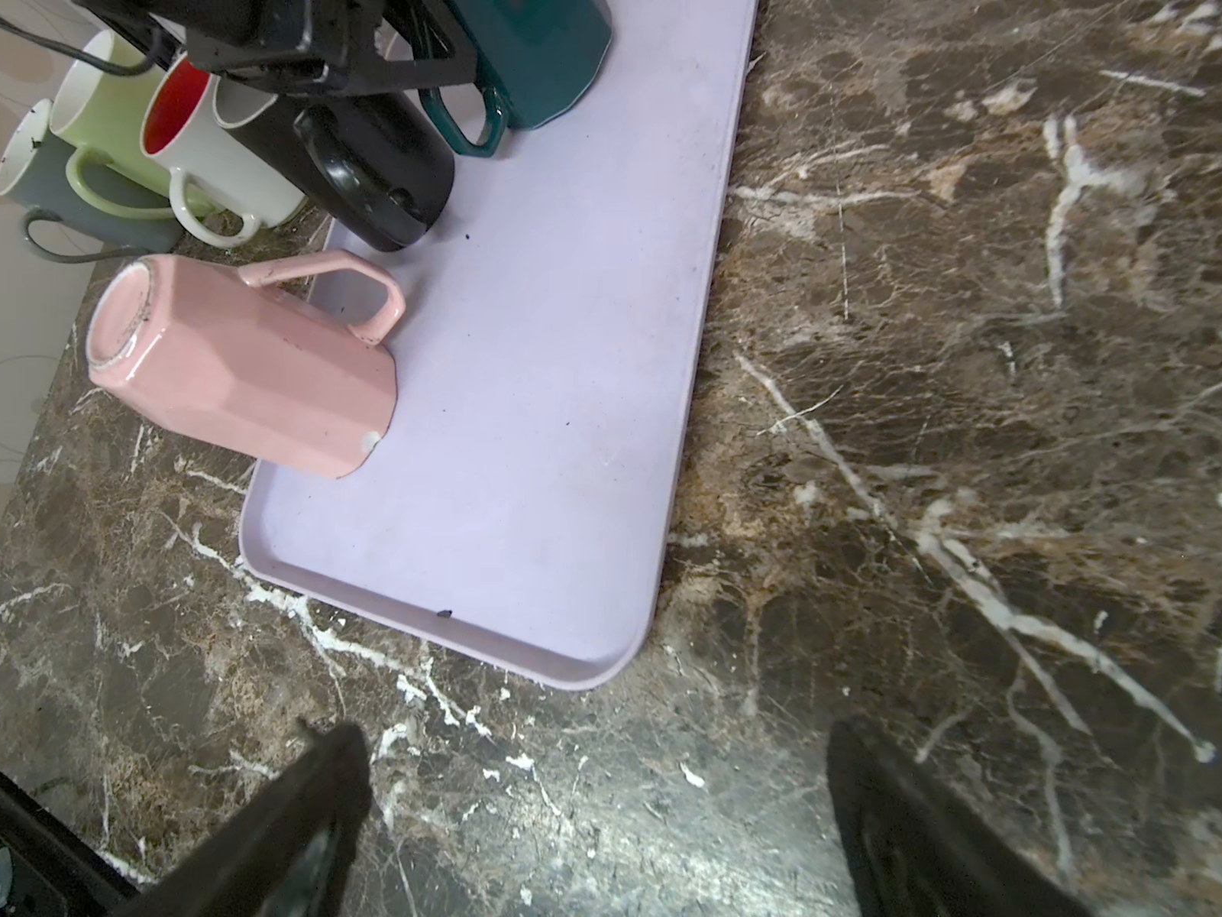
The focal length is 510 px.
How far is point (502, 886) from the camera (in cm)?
20.4
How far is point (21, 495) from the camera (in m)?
0.499
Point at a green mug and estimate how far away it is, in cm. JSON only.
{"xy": [544, 43], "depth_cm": 26.1}
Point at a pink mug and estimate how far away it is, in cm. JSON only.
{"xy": [208, 348], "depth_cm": 21.4}
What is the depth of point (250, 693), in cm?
29.2
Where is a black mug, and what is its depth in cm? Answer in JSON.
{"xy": [360, 150], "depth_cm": 25.6}
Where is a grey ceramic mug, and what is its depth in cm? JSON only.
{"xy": [30, 173], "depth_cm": 38.5}
